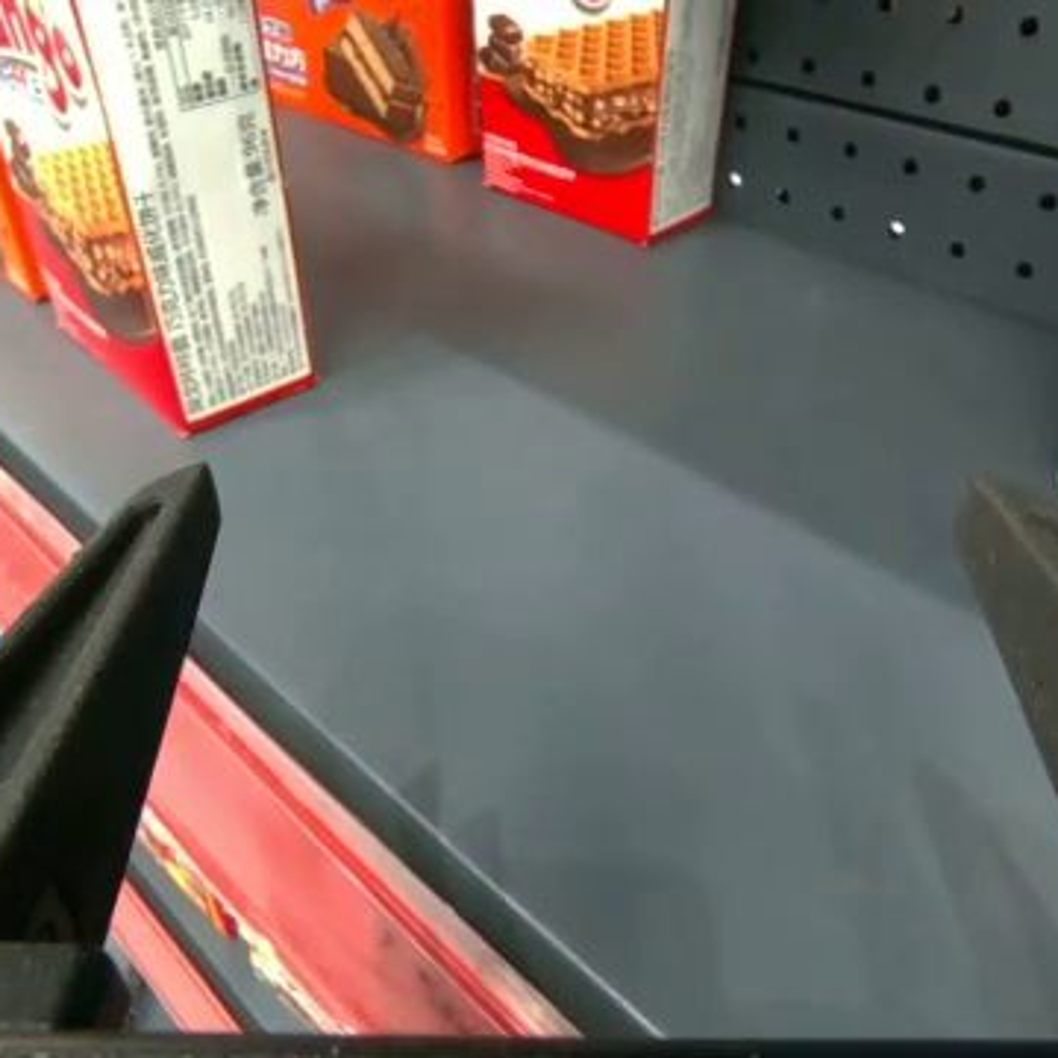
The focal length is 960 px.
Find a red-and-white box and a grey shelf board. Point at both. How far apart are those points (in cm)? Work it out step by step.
Red-and-white box: pixel (598, 69), depth ≈ 42.3 cm
Grey shelf board: pixel (592, 618), depth ≈ 25.9 cm
Offset across the image ≈ 22.8 cm
Depth offset = 42.3 - 25.9 = 16.4 cm
Straight-line distance = √(offset across the image² + depth offset²) = √(22.8² + 16.4²) = 28.1 cm
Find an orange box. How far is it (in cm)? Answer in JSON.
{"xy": [368, 57], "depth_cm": 54.3}
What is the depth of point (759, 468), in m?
0.308
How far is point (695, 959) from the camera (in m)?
0.189
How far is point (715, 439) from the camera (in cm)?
32.0
